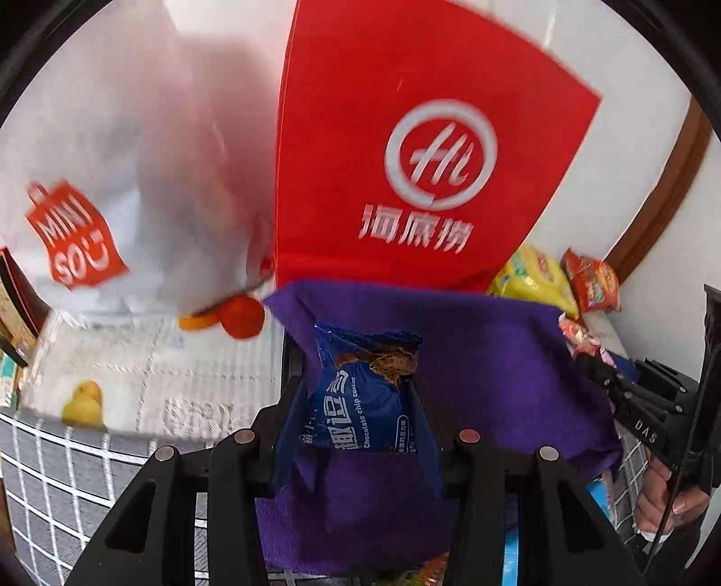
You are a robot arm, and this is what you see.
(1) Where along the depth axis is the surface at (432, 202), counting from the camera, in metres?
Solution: The camera is 0.194 metres from the surface at (432, 202).
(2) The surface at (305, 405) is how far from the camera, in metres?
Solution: 0.105 metres, roughly.
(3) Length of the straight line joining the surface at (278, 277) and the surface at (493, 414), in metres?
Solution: Close to 0.228 metres.
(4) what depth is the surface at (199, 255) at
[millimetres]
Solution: Close to 178 millimetres.
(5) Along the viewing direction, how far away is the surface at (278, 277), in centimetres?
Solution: Its depth is about 23.8 centimetres.
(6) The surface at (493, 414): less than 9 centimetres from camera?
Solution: No
